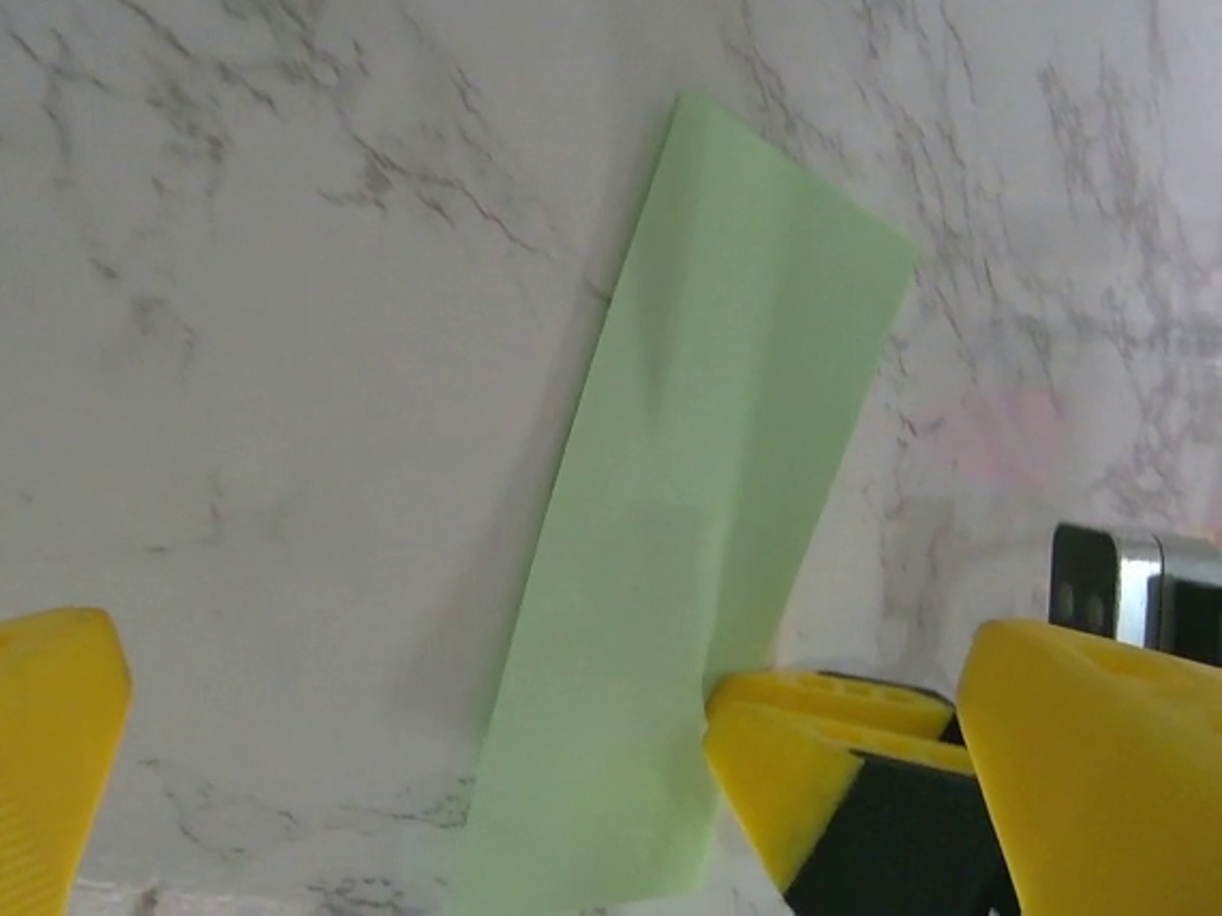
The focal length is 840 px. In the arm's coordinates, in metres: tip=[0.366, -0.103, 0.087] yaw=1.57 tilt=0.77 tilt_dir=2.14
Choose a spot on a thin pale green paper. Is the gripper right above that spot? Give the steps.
Thin pale green paper: at (758, 296)
Spot straight below the gripper: (284, 514)
Gap right in the picture ≈ 0.132 m
Gap up in the picture ≈ 0.040 m
Picture right, in the arm's axes = (cos(yaw), sin(yaw)) = (cos(1.57), sin(1.57)) = (0.001, 1.000)
Picture up, in the arm's axes = (-sin(yaw), cos(yaw)) = (-1.000, 0.001)
Move = gap right × picture right + gap up × picture up = 0.132 × (0.001, 1.000) + 0.040 × (-1.000, 0.001) = (-0.040, 0.132) m
New position = tip + move = (0.366, -0.103) + (-0.040, 0.132) = (0.326, 0.029) m
Distance to move = √((-0.040)² + 0.132²) = 0.138 m
Lined up (within 0.02 m)? 0.138 ≥ 0.02, so no
